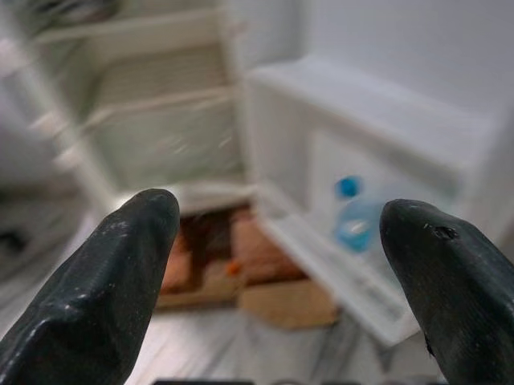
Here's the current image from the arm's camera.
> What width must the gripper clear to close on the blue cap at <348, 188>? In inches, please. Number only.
1.3
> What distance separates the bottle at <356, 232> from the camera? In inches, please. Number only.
18.7
